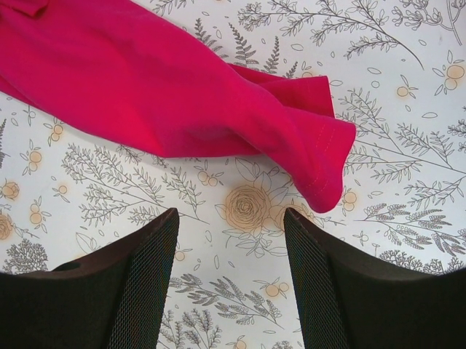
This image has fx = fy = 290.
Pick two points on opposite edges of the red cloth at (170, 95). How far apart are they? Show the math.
Real size ≈ 9.5 cm
Edge pixels: (151, 153), (191, 36)
Size in the image = √((191 - 151)² + (153 - 36)²) = 124 px
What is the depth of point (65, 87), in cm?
24.8
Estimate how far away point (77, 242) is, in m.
0.276
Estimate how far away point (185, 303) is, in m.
0.265
